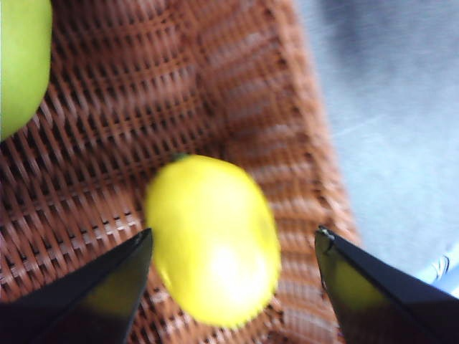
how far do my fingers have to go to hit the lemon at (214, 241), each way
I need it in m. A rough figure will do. left: 0.01 meters, then up: 0.00 meters, then forward: 0.01 meters
